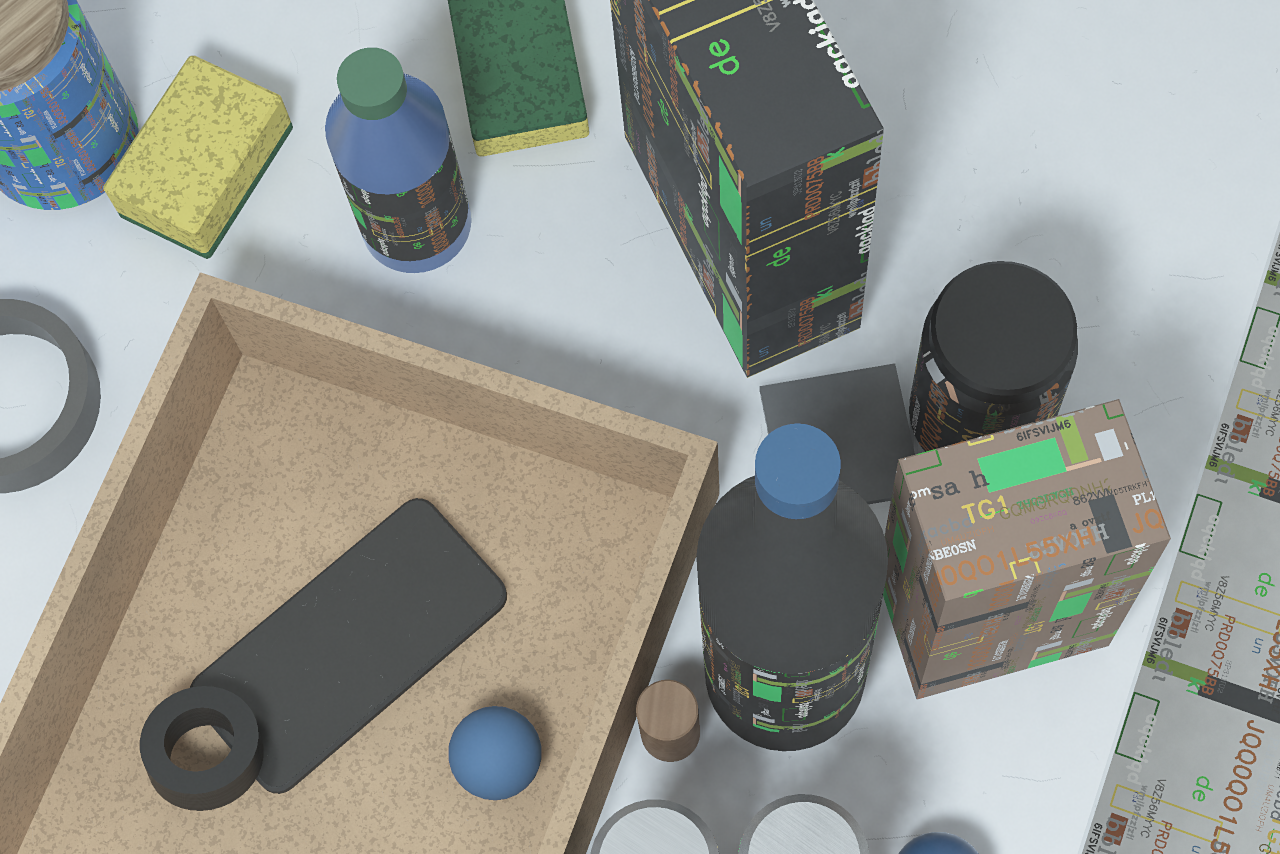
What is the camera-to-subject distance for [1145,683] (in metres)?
1.954

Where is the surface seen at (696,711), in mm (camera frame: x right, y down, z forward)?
(25, 128, 1037)

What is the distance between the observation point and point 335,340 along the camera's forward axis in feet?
3.545

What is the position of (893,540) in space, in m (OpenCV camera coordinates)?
(0.112, 0.050, 1.018)

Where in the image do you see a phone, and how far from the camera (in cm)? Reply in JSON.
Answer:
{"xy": [356, 639], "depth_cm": 109.4}

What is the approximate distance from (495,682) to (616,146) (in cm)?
28.8

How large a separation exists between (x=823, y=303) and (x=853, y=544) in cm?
23.8

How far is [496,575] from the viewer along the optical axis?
1103 mm

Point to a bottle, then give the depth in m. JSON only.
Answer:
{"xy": [790, 594], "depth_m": 0.878}

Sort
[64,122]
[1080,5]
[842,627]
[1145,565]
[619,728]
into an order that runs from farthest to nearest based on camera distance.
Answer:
[1080,5] > [64,122] > [619,728] > [1145,565] > [842,627]

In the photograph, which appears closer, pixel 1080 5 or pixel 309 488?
pixel 309 488

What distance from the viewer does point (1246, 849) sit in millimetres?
1902

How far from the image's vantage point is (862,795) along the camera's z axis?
1069 millimetres

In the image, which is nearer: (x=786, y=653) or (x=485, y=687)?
(x=786, y=653)

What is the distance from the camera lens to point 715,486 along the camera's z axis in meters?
1.097

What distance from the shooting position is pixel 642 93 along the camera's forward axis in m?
1.084

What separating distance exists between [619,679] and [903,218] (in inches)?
11.84

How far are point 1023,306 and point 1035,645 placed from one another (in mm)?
154

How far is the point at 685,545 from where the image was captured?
3.474 feet
